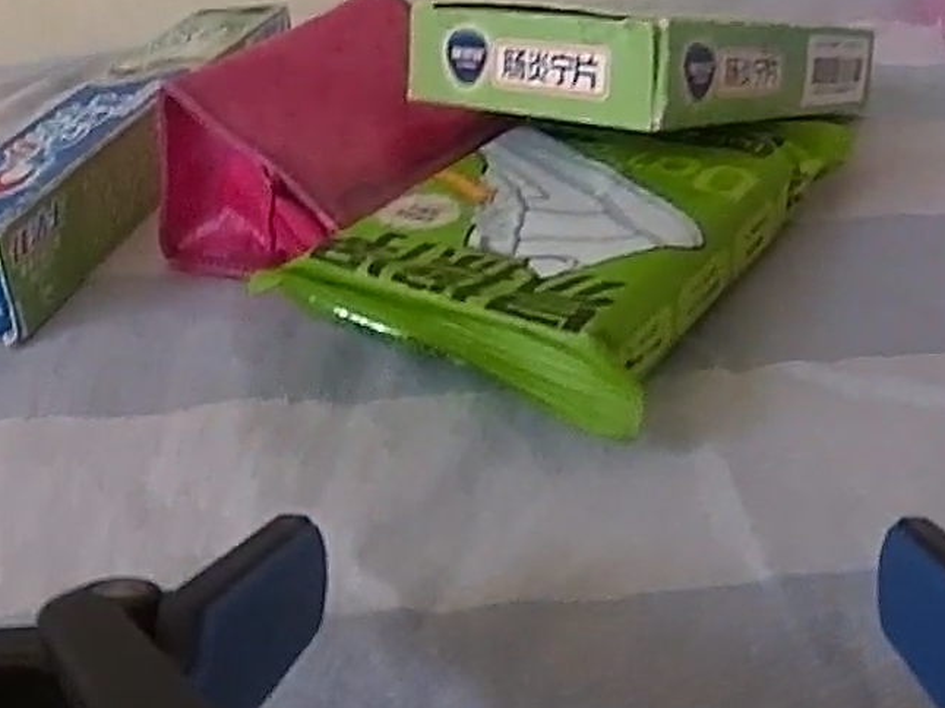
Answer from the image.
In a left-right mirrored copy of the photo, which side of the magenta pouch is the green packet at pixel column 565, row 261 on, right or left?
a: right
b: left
b

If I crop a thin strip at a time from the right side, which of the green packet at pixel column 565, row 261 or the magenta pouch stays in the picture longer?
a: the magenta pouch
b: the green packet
a

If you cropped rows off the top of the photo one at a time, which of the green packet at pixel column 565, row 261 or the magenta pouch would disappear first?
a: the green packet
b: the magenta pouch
b

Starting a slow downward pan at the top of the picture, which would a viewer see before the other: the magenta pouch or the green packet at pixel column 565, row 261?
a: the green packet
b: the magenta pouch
b

